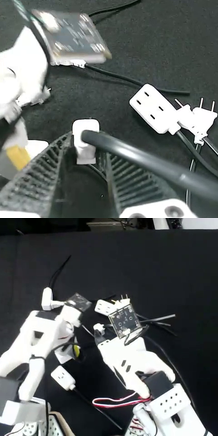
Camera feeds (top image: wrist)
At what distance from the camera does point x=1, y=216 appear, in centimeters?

approx. 7 cm

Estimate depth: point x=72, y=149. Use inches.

approx. 5 in

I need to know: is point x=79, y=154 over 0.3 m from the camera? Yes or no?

no

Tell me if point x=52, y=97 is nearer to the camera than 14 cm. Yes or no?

no

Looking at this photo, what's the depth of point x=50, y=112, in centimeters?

approx. 26 cm

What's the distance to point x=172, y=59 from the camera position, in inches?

approx. 12 in

